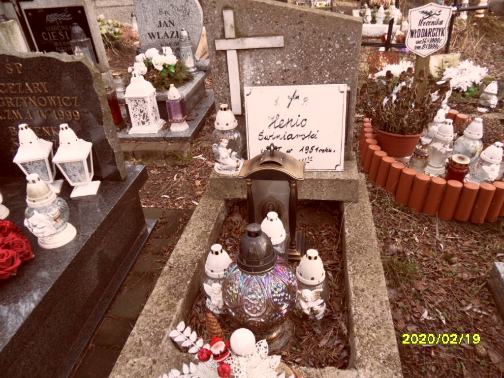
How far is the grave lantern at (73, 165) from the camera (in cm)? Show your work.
Edge pixels: (66, 123), (81, 196)
True size ≈ 26.7 cm
Size in the image = √((81 − 66)² + (196 − 123)²) = 75 px
Focal length ≈ 350 px
Distance = focal length × true size / size in the image = 350 × 26.7 / 75 = 124.6 cm
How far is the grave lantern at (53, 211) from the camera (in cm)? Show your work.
Edge pixels: (26, 176), (73, 239)
True size ≈ 24.2 cm
Size in the image = √((73 − 26)² + (239 − 176)²) = 79 px
Distance = focal length × true size / size in the image = 350 × 24.2 / 79 = 107.2 cm
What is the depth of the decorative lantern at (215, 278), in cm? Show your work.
Edge pixels: (221, 244), (211, 311)
True size ≈ 20.8 cm
Size in the image = √((221 − 211)² + (311 − 244)²) = 68 px
Distance = focal length × true size / size in the image = 350 × 20.8 / 68 = 107.1 cm
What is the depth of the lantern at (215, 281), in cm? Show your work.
Edge pixels: (221, 244), (211, 311)
True size ≈ 20.8 cm
Size in the image = √((221 − 211)² + (311 − 244)²) = 68 px
Distance = focal length × true size / size in the image = 350 × 20.8 / 68 = 107.1 cm
